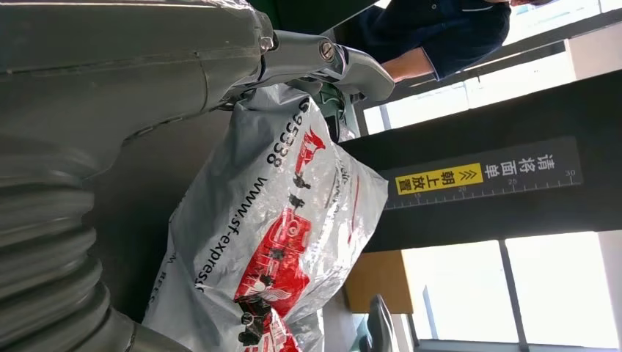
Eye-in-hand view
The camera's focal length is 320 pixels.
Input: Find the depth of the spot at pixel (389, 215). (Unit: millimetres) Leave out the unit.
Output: 368
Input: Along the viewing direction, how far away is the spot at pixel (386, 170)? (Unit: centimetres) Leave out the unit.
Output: 36.4
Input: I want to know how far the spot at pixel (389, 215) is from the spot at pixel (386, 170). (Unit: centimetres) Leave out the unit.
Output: 5.2
